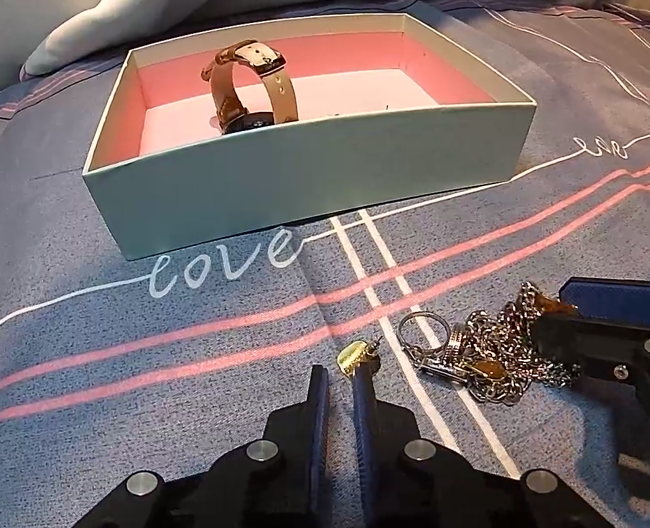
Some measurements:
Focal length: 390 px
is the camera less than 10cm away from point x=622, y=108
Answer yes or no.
No.
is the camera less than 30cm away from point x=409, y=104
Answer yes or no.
Yes.
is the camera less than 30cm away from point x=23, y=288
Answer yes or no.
Yes.
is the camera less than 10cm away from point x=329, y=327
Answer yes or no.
No.
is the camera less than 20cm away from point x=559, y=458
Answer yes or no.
Yes.
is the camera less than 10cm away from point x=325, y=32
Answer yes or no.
No.
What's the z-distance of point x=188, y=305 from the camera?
13.8cm.
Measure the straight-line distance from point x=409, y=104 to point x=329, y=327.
17.0cm.
